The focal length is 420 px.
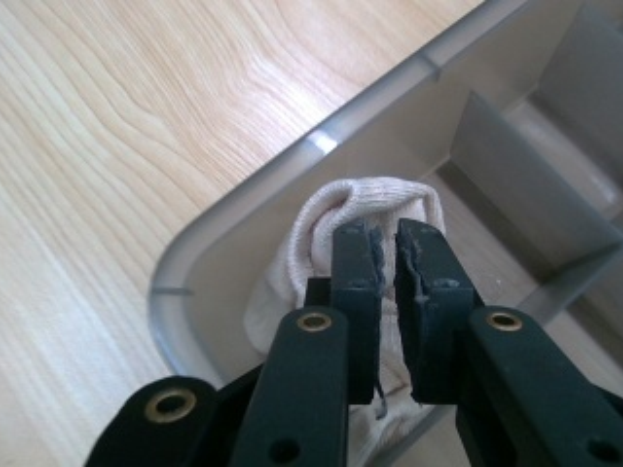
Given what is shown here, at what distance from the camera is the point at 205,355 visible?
10.4 centimetres

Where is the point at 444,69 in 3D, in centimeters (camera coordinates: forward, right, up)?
(11.9, 3.9, 4.8)

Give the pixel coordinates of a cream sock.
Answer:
(366, 209)

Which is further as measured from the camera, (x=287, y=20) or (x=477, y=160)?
(x=287, y=20)

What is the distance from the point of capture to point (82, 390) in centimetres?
18.6

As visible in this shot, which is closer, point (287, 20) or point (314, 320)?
point (314, 320)

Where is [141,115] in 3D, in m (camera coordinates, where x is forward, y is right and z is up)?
(0.219, -0.084, 0.059)

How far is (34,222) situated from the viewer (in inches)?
8.26

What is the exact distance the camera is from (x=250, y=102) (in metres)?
0.21

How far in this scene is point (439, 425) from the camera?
0.541 feet

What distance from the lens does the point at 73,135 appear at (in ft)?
0.72

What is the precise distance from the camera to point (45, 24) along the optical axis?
240 mm

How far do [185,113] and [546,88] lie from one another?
176 millimetres

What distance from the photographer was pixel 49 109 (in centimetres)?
22.5

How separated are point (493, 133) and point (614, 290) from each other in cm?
7.5

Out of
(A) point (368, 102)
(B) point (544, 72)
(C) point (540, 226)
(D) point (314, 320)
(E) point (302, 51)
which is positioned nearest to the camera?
(D) point (314, 320)

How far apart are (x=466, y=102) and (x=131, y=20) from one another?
0.19 meters

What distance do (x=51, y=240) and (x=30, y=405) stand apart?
0.07 meters
